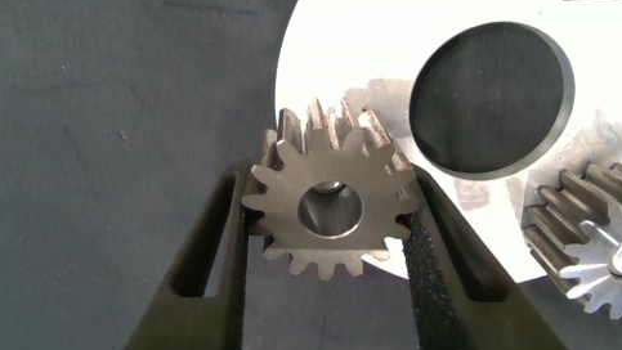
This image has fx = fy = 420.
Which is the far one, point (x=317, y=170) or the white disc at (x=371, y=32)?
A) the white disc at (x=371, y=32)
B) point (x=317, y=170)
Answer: A
